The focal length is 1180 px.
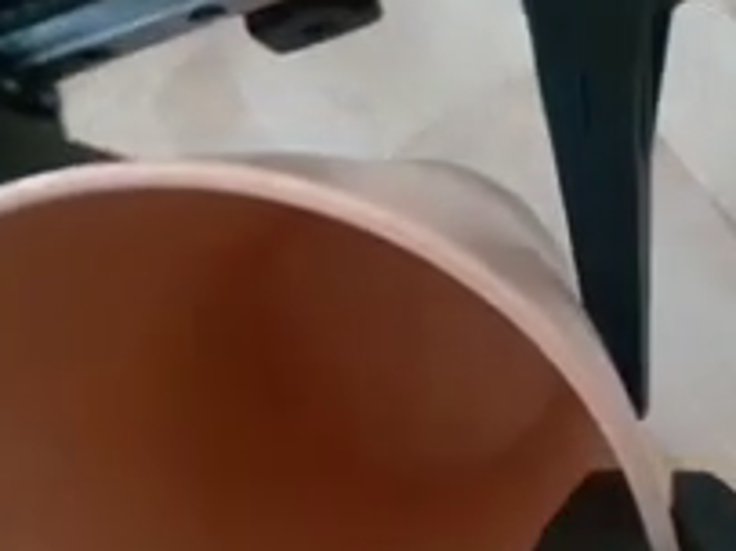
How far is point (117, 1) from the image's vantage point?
0.191 m

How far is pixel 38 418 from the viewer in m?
0.131

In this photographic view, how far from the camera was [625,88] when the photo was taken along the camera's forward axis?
15.7 centimetres

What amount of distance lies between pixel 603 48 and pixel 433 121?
0.338 metres

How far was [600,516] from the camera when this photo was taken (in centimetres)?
9.2

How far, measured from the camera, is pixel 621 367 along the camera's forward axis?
160 mm

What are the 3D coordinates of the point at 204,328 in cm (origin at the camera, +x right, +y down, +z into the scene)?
(-2.0, 0.7, 15.5)

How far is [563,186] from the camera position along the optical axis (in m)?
0.160

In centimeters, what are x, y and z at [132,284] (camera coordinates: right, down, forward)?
(-2.5, 0.1, 13.6)

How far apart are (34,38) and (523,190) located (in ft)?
0.930

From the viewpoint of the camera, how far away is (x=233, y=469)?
15.8cm

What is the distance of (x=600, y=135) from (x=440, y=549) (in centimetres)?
6.1

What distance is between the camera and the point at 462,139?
1.578 ft

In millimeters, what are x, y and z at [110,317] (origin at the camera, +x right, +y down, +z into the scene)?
(-28, 5, 136)

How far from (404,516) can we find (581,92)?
2.51 inches

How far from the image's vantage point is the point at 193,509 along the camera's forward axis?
0.151 metres
